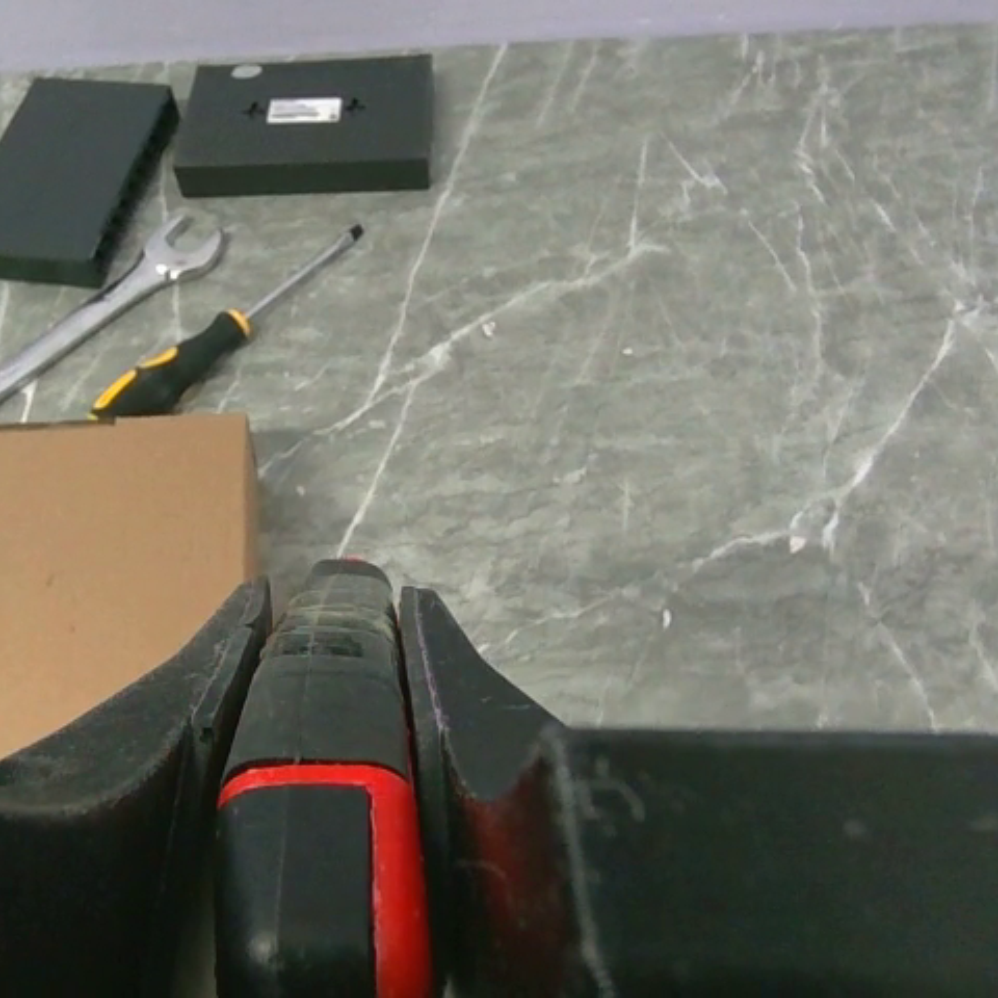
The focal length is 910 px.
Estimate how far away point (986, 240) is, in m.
0.503
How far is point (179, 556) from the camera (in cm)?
37.9
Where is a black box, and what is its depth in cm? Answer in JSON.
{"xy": [298, 125], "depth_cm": 56.6}
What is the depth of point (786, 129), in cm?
55.9
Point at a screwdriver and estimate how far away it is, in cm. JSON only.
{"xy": [144, 394], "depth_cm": 47.1}
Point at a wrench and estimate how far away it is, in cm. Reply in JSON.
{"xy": [169, 265], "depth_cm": 54.1}
